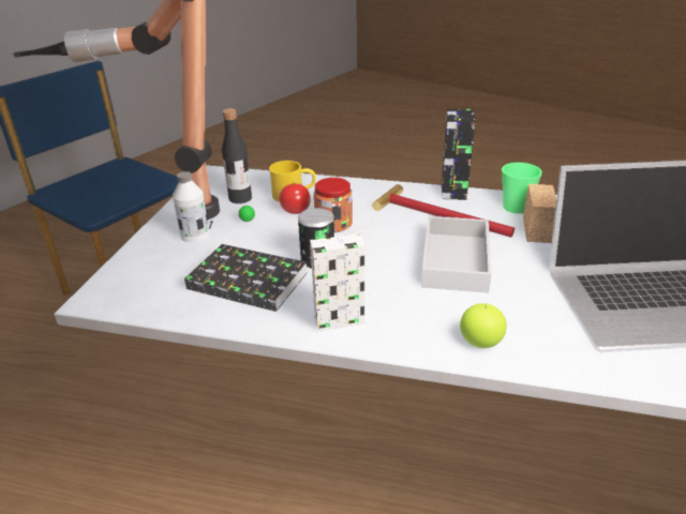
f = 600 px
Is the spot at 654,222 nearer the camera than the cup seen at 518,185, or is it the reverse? The spot at 654,222 is nearer.
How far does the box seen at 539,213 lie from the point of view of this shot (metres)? I'd say 1.29 m.
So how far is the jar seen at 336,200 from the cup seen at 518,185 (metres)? It comes to 0.43 m.
